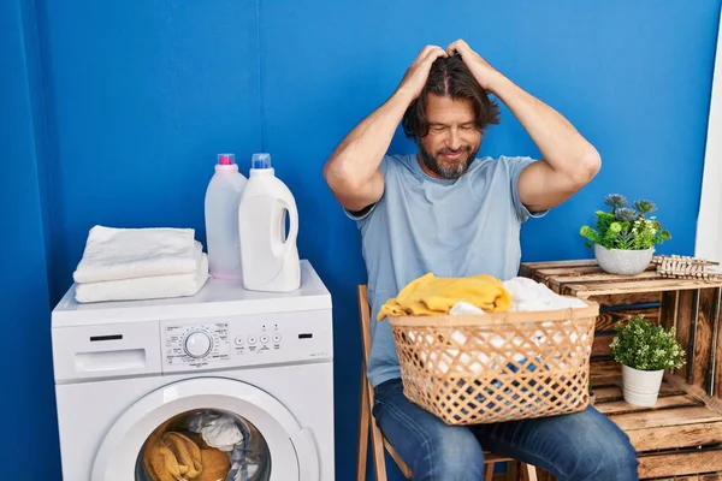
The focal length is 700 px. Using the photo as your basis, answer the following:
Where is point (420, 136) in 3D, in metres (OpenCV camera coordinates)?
(0.16, -0.27, 1.86)

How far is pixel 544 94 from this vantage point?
2201mm

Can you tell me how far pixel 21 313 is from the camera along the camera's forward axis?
1.90 metres

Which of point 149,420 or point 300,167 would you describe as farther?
point 300,167

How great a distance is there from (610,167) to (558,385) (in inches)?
41.6

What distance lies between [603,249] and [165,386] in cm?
125

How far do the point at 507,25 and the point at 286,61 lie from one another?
0.68 m

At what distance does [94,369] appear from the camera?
5.15ft

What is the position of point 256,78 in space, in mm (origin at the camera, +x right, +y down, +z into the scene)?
(-301, -468, 2033)

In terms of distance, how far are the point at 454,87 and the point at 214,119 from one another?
2.31ft

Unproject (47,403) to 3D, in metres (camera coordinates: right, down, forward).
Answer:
(-0.88, 0.46, 1.98)

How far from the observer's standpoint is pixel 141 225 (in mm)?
2049

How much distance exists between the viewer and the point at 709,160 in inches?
91.6

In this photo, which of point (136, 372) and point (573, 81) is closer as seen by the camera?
point (136, 372)

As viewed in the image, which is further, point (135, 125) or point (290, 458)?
point (135, 125)

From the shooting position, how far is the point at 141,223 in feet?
6.72

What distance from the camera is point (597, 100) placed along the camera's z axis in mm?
2238

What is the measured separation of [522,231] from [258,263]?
0.95 metres

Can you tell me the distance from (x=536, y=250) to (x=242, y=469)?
1142 millimetres

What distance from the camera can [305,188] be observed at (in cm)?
211

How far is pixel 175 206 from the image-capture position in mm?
2051
